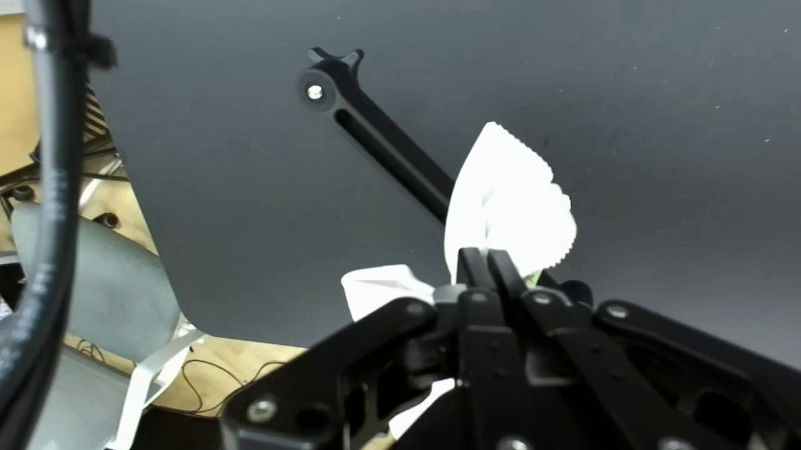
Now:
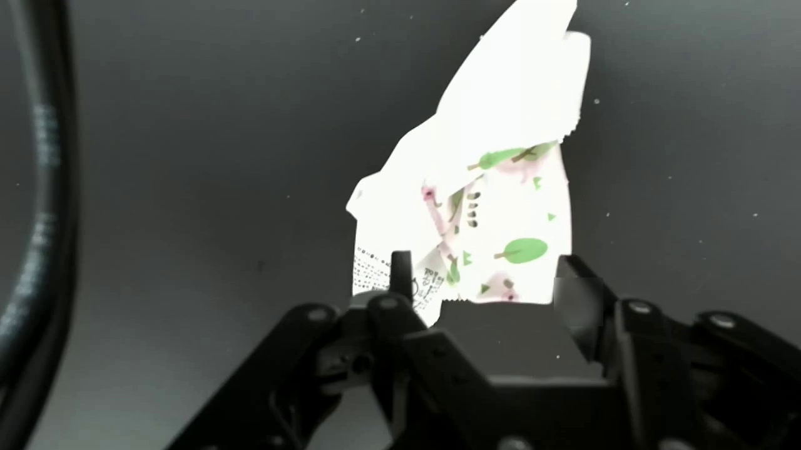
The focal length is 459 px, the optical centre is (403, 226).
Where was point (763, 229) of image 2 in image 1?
out of view
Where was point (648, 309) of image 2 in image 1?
on the gripper
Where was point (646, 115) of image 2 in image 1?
out of view
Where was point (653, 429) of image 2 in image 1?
on the gripper
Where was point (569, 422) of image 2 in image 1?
on the gripper
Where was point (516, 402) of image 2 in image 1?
on the gripper
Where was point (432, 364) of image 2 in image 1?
on the gripper
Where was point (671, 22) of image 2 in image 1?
out of view
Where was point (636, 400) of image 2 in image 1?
on the gripper
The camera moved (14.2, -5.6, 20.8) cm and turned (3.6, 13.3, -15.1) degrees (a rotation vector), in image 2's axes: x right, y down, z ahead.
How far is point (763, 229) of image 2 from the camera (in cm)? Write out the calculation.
Same point in image 1: out of view, so can't triangulate
Depth by eye ≈ 23.8 cm
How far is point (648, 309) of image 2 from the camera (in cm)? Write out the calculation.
Same point in image 1: it moves with the camera, so can't triangulate
Depth by eye ≈ 12.3 cm
